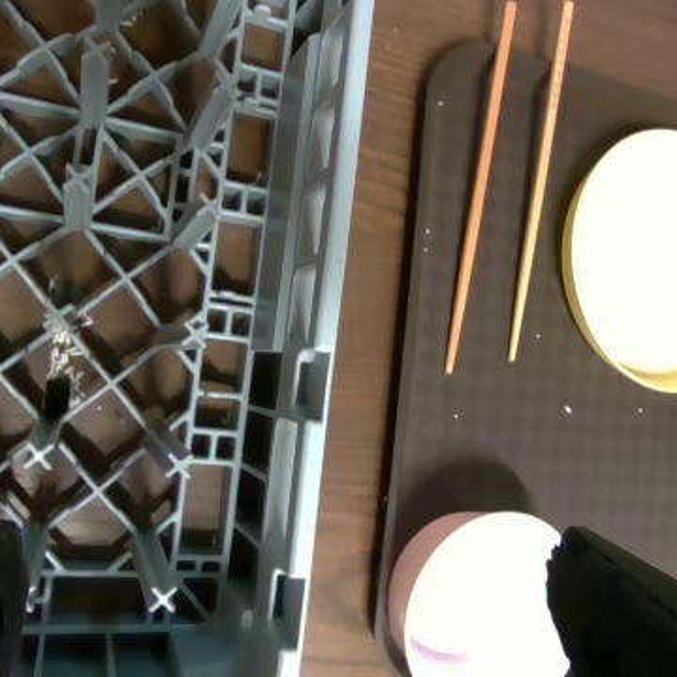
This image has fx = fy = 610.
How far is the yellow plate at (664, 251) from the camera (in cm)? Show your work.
Actual size ≈ 18.3 cm
Opposite edges: (664, 130), (664, 390)
Apparent size = 390 − 130 = 260 px
Depth = focal length × actual size ÷ apparent size = 610 × 18.3 ÷ 260 = 42.9 cm
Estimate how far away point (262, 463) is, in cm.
31.6
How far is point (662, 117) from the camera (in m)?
0.45
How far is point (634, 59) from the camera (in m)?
0.45
